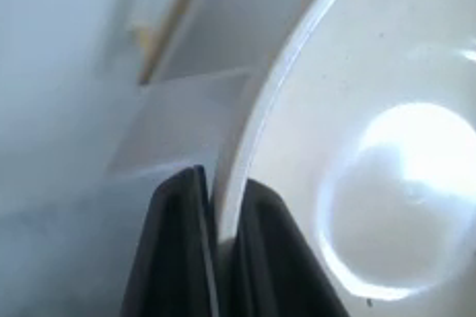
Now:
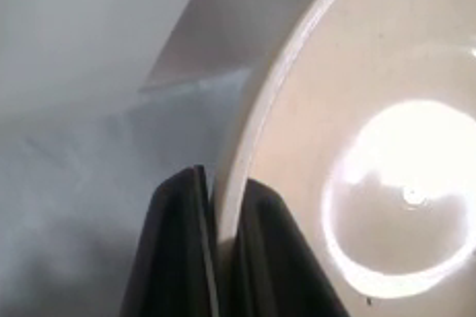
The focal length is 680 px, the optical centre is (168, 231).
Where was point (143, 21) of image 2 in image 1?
[99, 142]
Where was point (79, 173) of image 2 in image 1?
[61, 238]
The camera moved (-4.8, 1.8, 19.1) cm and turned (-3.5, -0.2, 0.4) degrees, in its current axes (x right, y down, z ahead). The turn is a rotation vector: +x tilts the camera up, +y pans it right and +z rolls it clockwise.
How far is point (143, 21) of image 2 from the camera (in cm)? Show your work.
Match in image 1: (99, 142)
Lens distortion: small
With the camera's turn undone = (99, 142) rotated by (3.5, 0.2, -0.4) degrees = (100, 100)
Shift in y = 100 - 21 = 79 px
Pixels from centre = 100 - 231 = -131 px
Depth = (focal length * move down - pixels from centre * move ahead) / shift = (680 * 1.8 - (-131) * 19.1) / 79 = (1224 - (-2502.1)) / 79 = 3726.1 / 79 = 47.2 cm
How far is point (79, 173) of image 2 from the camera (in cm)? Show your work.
Match in image 1: (61, 238)
Lens distortion: small
With the camera's turn undone = (61, 238) rotated by (3.5, 0.2, -0.4) degrees = (63, 197)
Shift in y = 197 - 173 = 24 px
Pixels from centre = 197 - 231 = -34 px
Depth = (focal length * move down - pixels from centre * move ahead) / shift = (680 * 1.8 - (-34) * 19.1) / 24 = (1224 - (-649.4)) / 24 = 1873.4 / 24 = 78.1 cm
